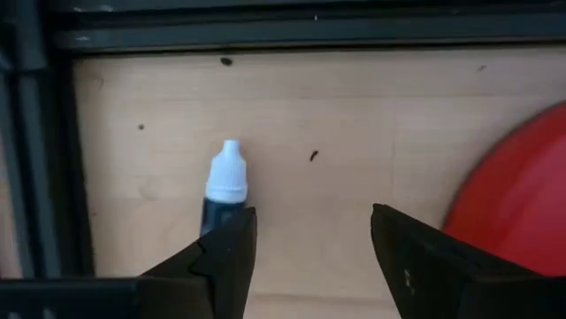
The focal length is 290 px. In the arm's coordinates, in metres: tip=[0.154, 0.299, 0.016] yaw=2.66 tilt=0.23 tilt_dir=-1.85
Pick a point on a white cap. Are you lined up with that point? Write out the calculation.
White cap: at (226, 185)
Where the gripper would land: (309, 198)
Error right in the picture ≈ -0.035 m
Error up in the picture ≈ 0.008 m
Picture right, in the arm's axes = (cos(yaw), sin(yaw)) = (cos(2.66), sin(2.66)) = (-0.886, 0.463)
Picture up, in the arm's axes = (-sin(yaw), cos(yaw)) = (-0.463, -0.886)
Move = error right × picture right + error up × picture up = -0.035 × (-0.886, 0.463) + 0.008 × (-0.463, -0.886) = (0.027, -0.023) m
Goal = tip + move = (0.154, 0.299) + (0.027, -0.023) = (0.181, 0.276) m
Distance to move = √(0.027² + (-0.023)²) = 0.035 m
Lined up (within 0.02 m)? 0.035 ≥ 0.02, so no
